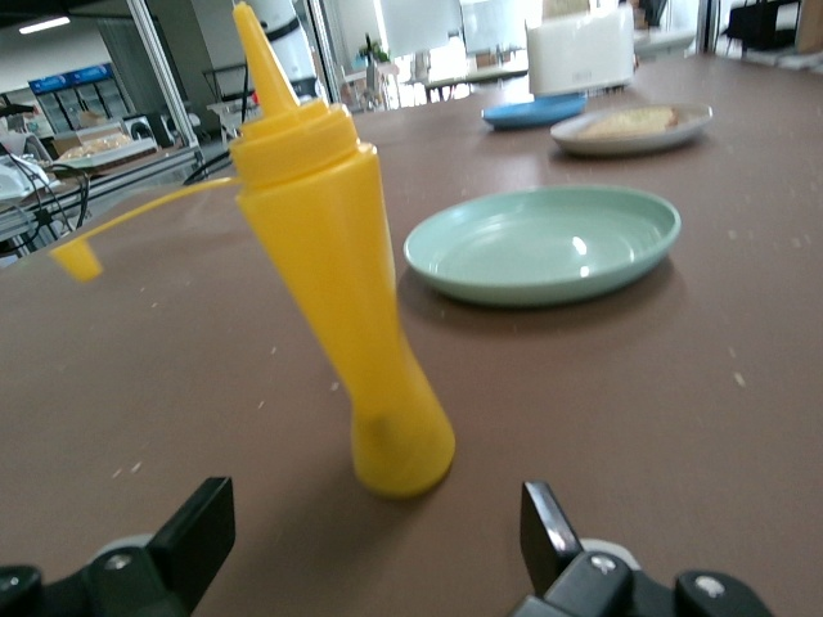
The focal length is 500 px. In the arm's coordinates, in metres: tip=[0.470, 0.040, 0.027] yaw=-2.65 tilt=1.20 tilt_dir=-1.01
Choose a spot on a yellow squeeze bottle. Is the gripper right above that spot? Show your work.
Yellow squeeze bottle: at (310, 199)
Spot straight below the gripper: (404, 557)
Gap right in the image ≈ 0.000 m
Gap up in the image ≈ 0.025 m
Image right, in the arm's axes = (cos(yaw), sin(yaw)) = (cos(-2.65), sin(-2.65)) = (-0.882, -0.472)
Image up, in the arm's axes = (-sin(yaw), cos(yaw)) = (0.472, -0.882)
Move = gap right × image right + gap up × image up = 0.000 × (-0.882, -0.472) + 0.025 × (0.472, -0.882) = (0.012, -0.022) m
Goal = tip + move = (0.470, 0.040) + (0.012, -0.022) = (0.482, 0.018) m
Length of the move = √(0.012² + (-0.022)²) = 0.025 m
Lined up (within 0.02 m)? 0.025 ≥ 0.02, so no
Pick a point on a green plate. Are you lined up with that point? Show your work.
Green plate: at (558, 244)
Spot straight below the gripper: (404, 557)
Gap right in the image ≈ 0.125 m
Gap up in the image ≈ 0.254 m
Image right, in the arm's axes = (cos(yaw), sin(yaw)) = (cos(-2.65), sin(-2.65)) = (-0.882, -0.472)
Image up, in the arm's axes = (-sin(yaw), cos(yaw)) = (0.472, -0.882)
Move = gap right × image right + gap up × image up = 0.125 × (-0.882, -0.472) + 0.254 × (0.472, -0.882) = (0.010, -0.283) m
Goal = tip + move = (0.470, 0.040) + (0.010, -0.283) = (0.480, -0.243) m
Length of the move = √(0.010² + (-0.283)²) = 0.283 m
Lined up (within 0.02 m)? 0.283 ≥ 0.02, so no
